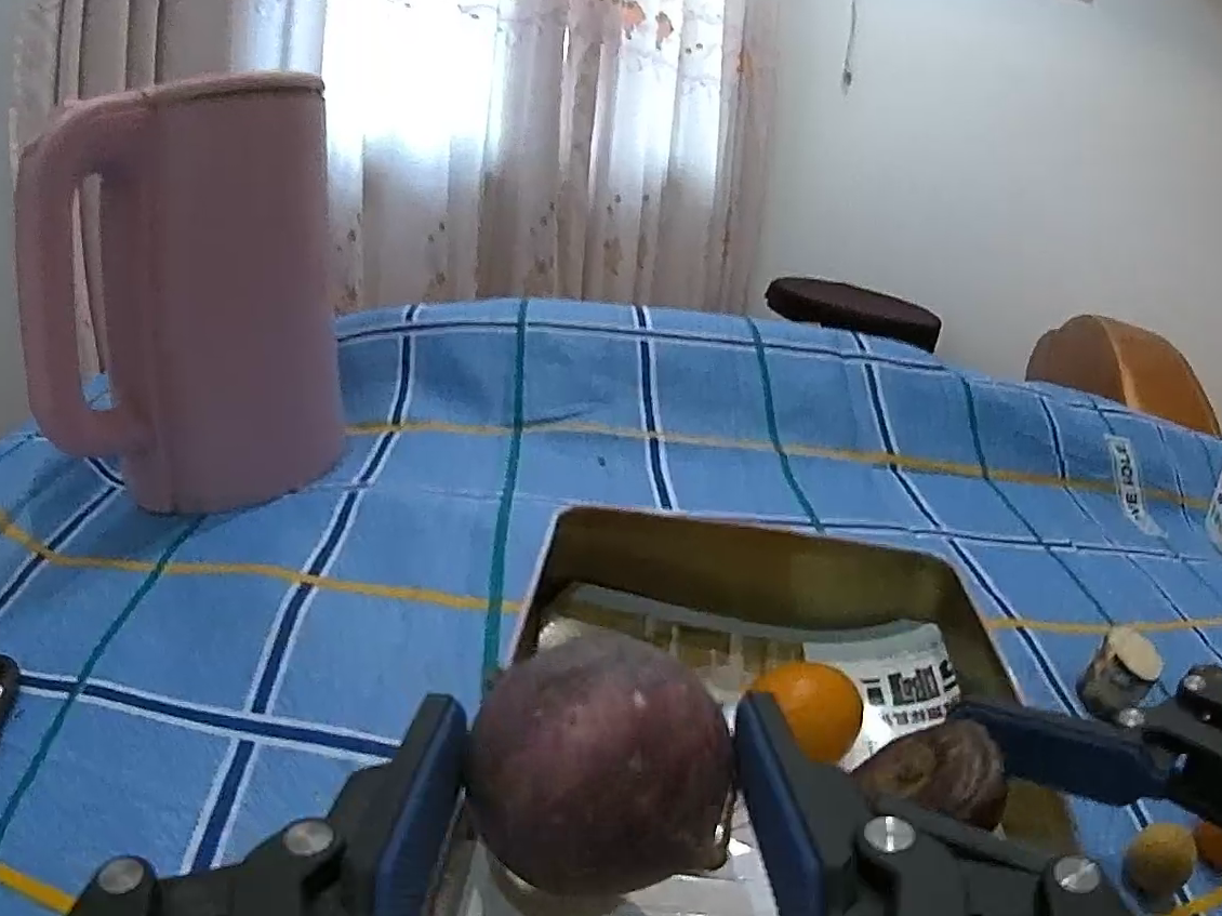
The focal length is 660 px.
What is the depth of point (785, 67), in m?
1.985
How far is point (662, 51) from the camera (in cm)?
147.7
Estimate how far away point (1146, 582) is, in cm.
30.3
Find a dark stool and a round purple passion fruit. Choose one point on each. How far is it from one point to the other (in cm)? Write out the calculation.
Dark stool: pixel (794, 297), depth ≈ 195.1 cm
Round purple passion fruit: pixel (596, 746), depth ≈ 9.7 cm
Gap in the image plane ≈ 102.5 cm
Depth gap = 195.1 - 9.7 = 185.4 cm
Distance = √(gap in the image plane² + depth gap²) = √(102.5² + 185.4²) = 211.8 cm
